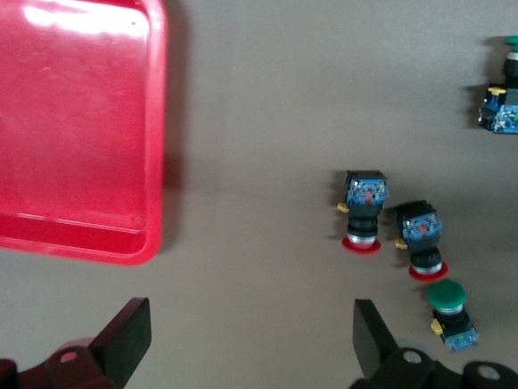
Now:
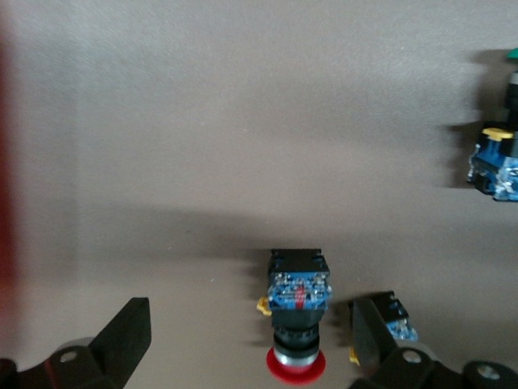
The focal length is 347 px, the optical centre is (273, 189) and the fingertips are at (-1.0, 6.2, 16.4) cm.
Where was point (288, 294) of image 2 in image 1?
[361, 194]
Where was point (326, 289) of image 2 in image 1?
[385, 192]
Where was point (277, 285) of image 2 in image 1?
[354, 189]
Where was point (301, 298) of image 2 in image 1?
[369, 197]
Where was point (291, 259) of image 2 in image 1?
[361, 174]
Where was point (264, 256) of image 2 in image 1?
[342, 175]
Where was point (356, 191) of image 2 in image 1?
[403, 131]
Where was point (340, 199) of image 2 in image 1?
[392, 137]
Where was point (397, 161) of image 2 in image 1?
[431, 111]
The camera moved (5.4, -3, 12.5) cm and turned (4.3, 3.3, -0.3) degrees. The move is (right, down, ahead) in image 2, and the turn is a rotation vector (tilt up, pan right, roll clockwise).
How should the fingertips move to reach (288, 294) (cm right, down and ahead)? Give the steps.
Match in image 1: (361, 194)
Lens distortion: small
With the camera's turn undone = (361, 194) rotated by (-4.3, -3.3, 0.3) degrees = (340, 220)
Disparity in y = 220 - 294 = -74 px
Pixels from centre = 220 - 189 = 31 px
Depth = (focal length × move down - pixels from centre × move ahead) / disparity = (347 × (-3) - 31 × 12.5) / (-74) = (-1041 - 387.5) / (-74) = -1428.5 / (-74) = 19.3 cm
Right of the camera = (x - centre x) × depth / focal length = (288 - 273) × 19.3 / 347 = 0.8 cm
Down from the camera = (y - centre y) × depth / focal length = (294 - 189) × 19.3 / 347 = 5.8 cm
From the fingertips = (right, down, depth) - fingertips = (0.8, 5.8, 19.3) - (-1.0, 6.2, 16.4) = (1.8, -0.4, 2.9) cm
Between the fingers? no
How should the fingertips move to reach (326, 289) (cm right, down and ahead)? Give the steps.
Match in image 1: (385, 192)
Lens distortion: small
With the camera's turn undone = (385, 192) rotated by (-4.3, -3.3, 0.3) degrees = (364, 218)
Disparity in y = 218 - 289 = -71 px
Pixels from centre = 218 - 189 = 29 px
Depth = (focal length × move down - pixels from centre × move ahead) / disparity = (347 × (-3) - 29 × 12.5) / (-71) = (-1041 - 362.5) / (-71) = -1403.5 / (-71) = 19.8 cm
Right of the camera = (x - centre x) × depth / focal length = (326 - 273) × 19.8 / 347 = 3.0 cm
Down from the camera = (y - centre y) × depth / focal length = (289 - 189) × 19.8 / 347 = 5.7 cm
From the fingertips = (right, down, depth) - fingertips = (3.0, 5.7, 19.8) - (-1.0, 6.2, 16.4) = (4.0, -0.5, 3.4) cm
Between the fingers? no
